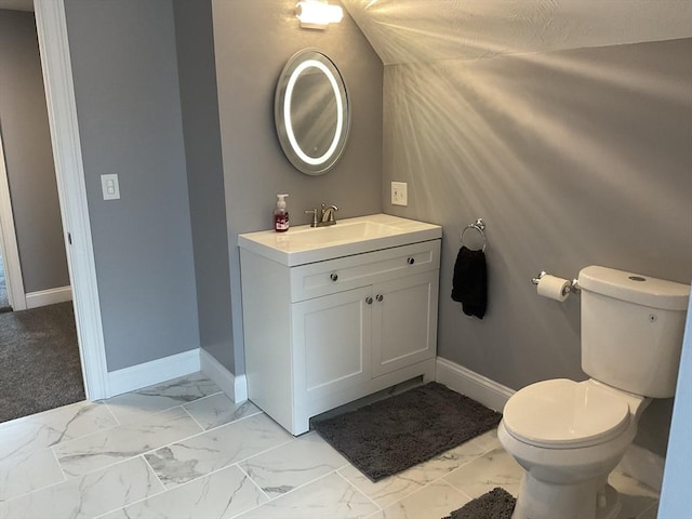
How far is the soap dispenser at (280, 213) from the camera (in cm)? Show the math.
Opposite edges: (280, 194), (281, 232)
Real size ~ 18.0 cm
Apparent size = sqrt((281 - 280)**2 + (232 - 194)**2) = 38 px
Focal length ~ 570 px
Distance = focal length * real size / apparent size = 570 * 18.0 / 38 = 270.0 cm
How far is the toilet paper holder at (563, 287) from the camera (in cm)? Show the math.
Opposite edges: (530, 280), (578, 286)
Real size ~ 18.8 cm
Apparent size = sqrt((578 - 530)**2 + (286 - 280)**2) = 48 px
Distance = focal length * real size / apparent size = 570 * 18.8 / 48 = 223.2 cm
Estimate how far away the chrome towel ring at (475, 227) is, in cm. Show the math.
Opposite edges: (481, 218), (481, 250)
Real size ~ 14.7 cm
Apparent size = 250 - 218 = 32 px
Distance = focal length * real size / apparent size = 570 * 14.7 / 32 = 261.8 cm
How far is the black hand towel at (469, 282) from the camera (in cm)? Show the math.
Opposite edges: (474, 249), (468, 316)
Real size ~ 30.4 cm
Apparent size = sqrt((474 - 468)**2 + (316 - 249)**2) = 67 px
Distance = focal length * real size / apparent size = 570 * 30.4 / 67 = 258.6 cm
